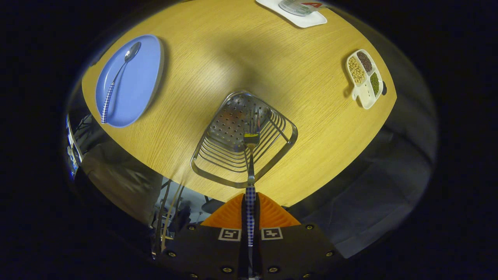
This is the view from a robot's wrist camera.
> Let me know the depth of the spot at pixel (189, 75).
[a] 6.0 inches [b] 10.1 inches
[a]
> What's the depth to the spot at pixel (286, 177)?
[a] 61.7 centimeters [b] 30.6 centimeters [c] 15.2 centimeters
[b]
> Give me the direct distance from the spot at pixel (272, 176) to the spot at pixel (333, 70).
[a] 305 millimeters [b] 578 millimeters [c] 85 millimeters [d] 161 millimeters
[a]
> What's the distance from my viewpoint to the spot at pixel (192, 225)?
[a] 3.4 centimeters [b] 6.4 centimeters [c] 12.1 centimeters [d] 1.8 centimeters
[b]
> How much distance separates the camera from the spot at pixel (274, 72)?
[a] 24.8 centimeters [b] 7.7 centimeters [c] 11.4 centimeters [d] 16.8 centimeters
[d]
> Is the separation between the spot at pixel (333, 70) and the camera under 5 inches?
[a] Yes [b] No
[b]
